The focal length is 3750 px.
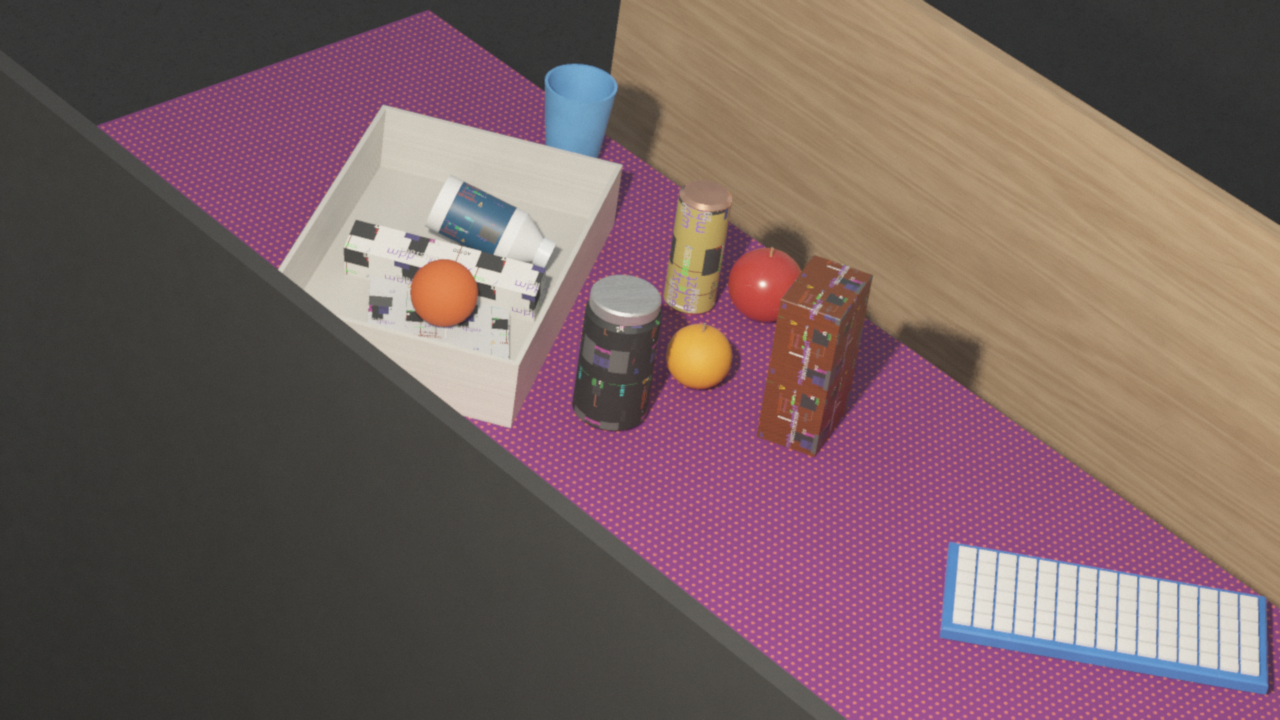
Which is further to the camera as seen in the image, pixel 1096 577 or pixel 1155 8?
pixel 1155 8

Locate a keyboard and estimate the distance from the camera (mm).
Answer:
(1105,618), 3452 mm

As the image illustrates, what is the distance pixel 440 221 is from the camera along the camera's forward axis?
3767 mm

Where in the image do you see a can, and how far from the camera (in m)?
(697, 247), 3.739 m

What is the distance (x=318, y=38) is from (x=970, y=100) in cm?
192.5

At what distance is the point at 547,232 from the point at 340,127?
27.8cm

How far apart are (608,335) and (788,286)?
0.924 feet

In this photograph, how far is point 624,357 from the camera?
140.11 inches

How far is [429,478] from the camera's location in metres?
3.203

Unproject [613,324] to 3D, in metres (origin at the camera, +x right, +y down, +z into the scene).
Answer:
(-0.025, -0.034, 3.544)

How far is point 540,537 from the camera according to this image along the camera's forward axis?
3.109 meters

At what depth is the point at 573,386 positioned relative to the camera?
3669mm

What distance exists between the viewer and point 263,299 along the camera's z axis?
130.17 inches

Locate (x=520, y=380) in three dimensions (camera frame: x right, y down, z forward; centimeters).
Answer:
(-11.4, 2.0, 359.0)

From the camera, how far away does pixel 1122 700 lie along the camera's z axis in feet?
11.110

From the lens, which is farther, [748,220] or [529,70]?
[529,70]

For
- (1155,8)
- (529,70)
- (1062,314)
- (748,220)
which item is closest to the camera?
(1062,314)

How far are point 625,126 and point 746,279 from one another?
0.812m

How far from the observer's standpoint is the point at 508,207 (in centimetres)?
377.6
